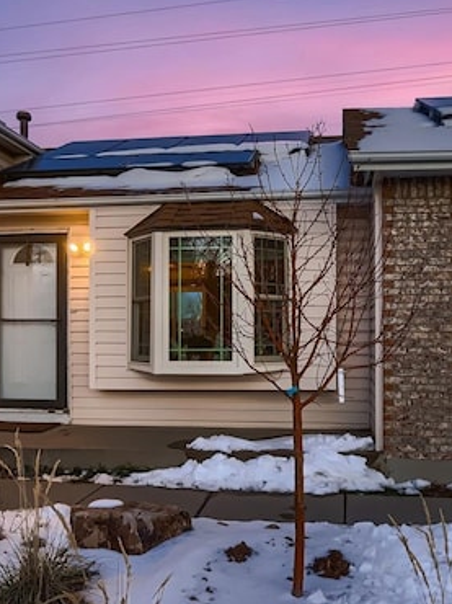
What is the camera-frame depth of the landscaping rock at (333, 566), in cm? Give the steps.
Opposite edges: (311, 564), (351, 564)
Actual size across the view ≈ 23.8 cm
Size in pixels = 351 − 311 = 40 px
Focal length ≈ 530 px
Depth = focal length × actual size / size in pixels = 530 × 23.8 / 40 = 315.4 cm
